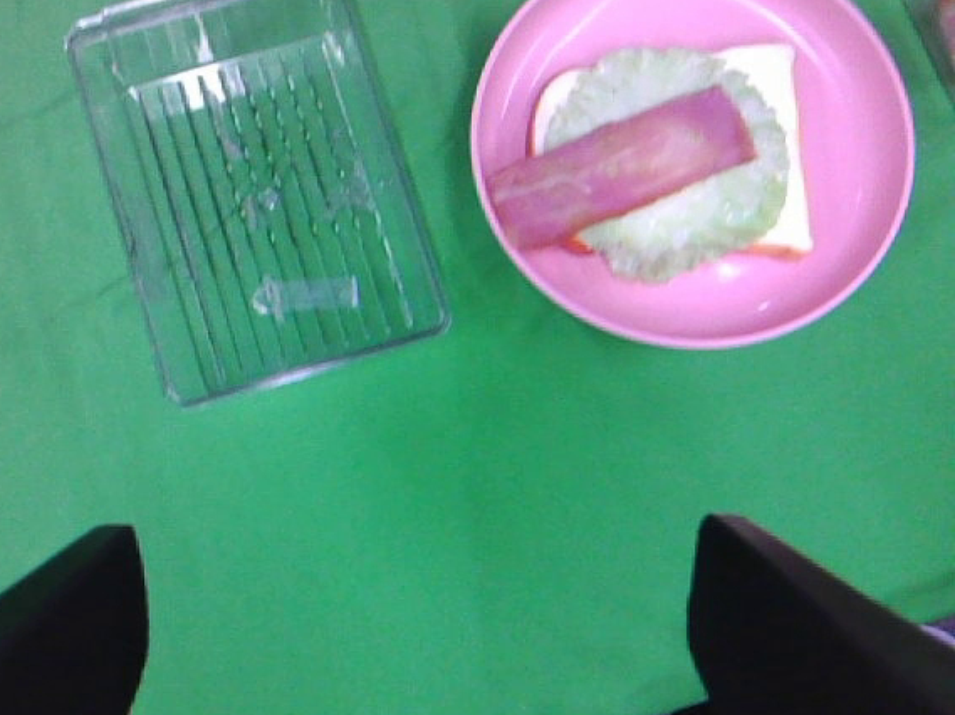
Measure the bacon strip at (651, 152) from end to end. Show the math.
Real size ≈ 12.6 cm
Edges: (499, 218), (739, 115)
Size in pixels = √((739 − 499)² + (218 − 115)²) = 261 px
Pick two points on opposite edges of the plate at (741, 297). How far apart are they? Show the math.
Real size ≈ 20.9 cm
Edges: (474, 172), (912, 172)
Size in pixels = 912 − 474 = 438 px
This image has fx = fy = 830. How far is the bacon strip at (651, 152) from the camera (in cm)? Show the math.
Depth = focal length × real size ÷ size in pixels = 830 × 12.6 ÷ 261 = 40.1 cm
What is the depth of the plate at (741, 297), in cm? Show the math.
Depth = focal length × real size ÷ size in pixels = 830 × 20.9 ÷ 438 = 39.6 cm
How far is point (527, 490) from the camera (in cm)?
41.3
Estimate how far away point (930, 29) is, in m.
0.434
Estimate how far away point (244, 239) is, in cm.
42.9
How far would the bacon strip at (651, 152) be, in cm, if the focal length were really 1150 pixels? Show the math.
Depth = focal length × real size ÷ size in pixels = 1150 × 12.6 ÷ 261 = 55.5 cm
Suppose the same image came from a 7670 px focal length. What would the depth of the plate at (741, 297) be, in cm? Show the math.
Depth = focal length × real size ÷ size in pixels = 7670 × 20.9 ÷ 438 = 366.0 cm
